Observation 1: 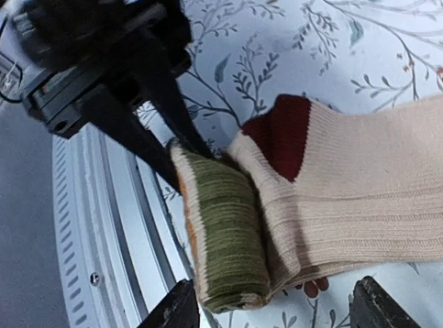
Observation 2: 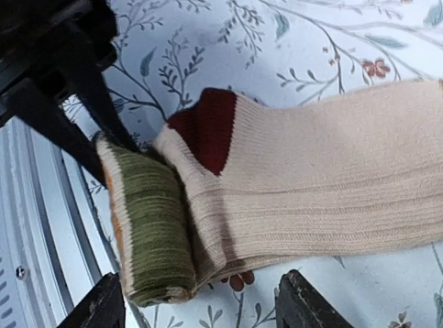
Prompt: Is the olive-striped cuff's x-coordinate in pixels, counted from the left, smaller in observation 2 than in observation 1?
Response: yes

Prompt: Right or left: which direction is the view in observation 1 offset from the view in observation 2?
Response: left

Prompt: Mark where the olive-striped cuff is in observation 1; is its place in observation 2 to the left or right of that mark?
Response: left

